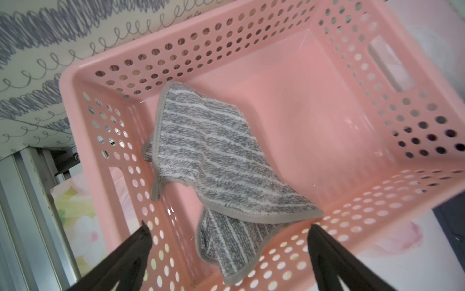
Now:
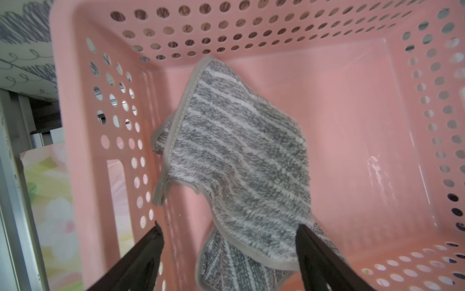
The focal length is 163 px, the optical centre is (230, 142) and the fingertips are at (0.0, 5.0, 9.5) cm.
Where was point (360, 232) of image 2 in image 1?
[329, 183]
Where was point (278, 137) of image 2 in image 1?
[224, 120]
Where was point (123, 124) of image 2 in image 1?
[117, 143]
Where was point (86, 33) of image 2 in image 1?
[82, 89]
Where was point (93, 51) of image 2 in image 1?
[88, 99]
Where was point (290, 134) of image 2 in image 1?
[231, 116]
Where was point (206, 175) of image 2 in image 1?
[188, 168]
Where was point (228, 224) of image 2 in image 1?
[206, 195]
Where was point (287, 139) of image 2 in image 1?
[230, 120]
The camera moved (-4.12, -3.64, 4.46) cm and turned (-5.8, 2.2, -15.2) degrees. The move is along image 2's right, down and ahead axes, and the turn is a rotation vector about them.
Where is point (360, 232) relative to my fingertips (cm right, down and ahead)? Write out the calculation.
Match in image 1: (329, 183)
Lens distortion: small
Without the rotation = (329, 183) rotated by (5.8, -2.2, 15.2) degrees = (307, 188)
Shift in x = 307 - 360 = -53 px
Pixels from centre = 307 - 230 = 77 px
Depth = (focal length * move right - pixels from centre * move ahead) / shift = (163 * (-4.12) - 77 * 4.46) / (-53) = (-671.56 - 343.42) / (-53) = -1014.98 / (-53) = 19.2 cm
Right of the camera ~ 15.4 cm
Down from the camera ~ 10.0 cm
Offset = (right, down, depth) - fingertips = (15.4, 10.0, 19.2) - (0.0, 5.0, 9.5) = (15.4, 5.0, 9.7) cm
Between the fingers? no
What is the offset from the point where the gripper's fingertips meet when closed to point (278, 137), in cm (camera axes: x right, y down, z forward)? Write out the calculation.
Match in image 1: (224, 120)
Lens distortion: small
Without the rotation = (224, 120) rotated by (5.8, -2.2, 15.2) degrees = (226, 101)
Shift in x = 226 - 278 = -52 px
Pixels from centre = 226 - 230 = -4 px
Depth = (focal length * move right - pixels from centre * move ahead) / shift = (163 * (-4.12) - (-4) * 4.46) / (-52) = (-671.56 - (-17.84)) / (-52) = -653.72 / (-52) = 12.6 cm
Right of the camera = (x - centre x) * depth / focal length = (278 - 230) * 12.6 / 163 = 3.7 cm
Down from the camera = (y - centre y) * depth / focal length = (137 - 142) * 12.6 / 163 = -0.4 cm
Offset = (right, down, depth) - fingertips = (3.7, -0.4, 12.6) - (0.0, 5.0, 9.5) = (3.7, -5.4, 3.1) cm
Between the fingers? no
